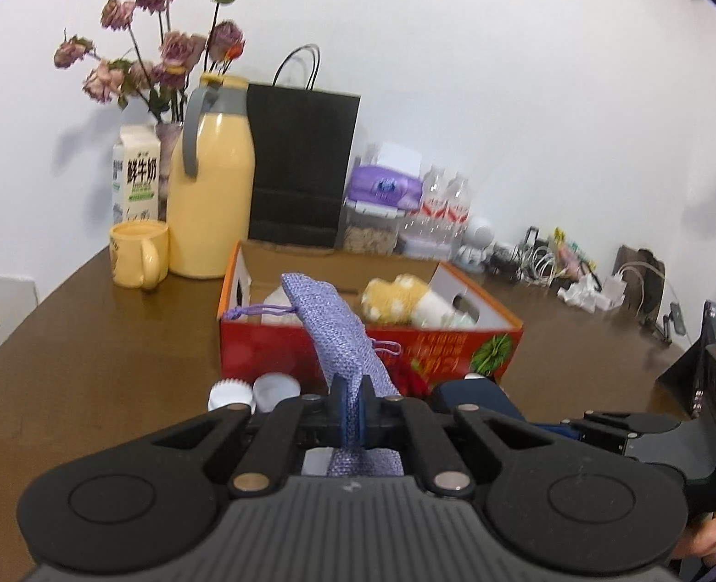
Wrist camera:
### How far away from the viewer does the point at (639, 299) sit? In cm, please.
~84.2 cm

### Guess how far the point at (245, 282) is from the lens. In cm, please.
~45.0 cm

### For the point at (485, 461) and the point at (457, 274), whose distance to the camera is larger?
the point at (457, 274)

